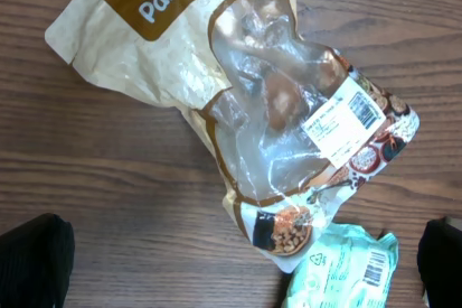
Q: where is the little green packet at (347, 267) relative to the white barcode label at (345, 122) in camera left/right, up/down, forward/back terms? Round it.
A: 1 cm right, 10 cm down, 3 cm forward
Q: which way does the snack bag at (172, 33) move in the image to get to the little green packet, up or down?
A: Down
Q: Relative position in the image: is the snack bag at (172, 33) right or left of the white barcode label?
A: Left
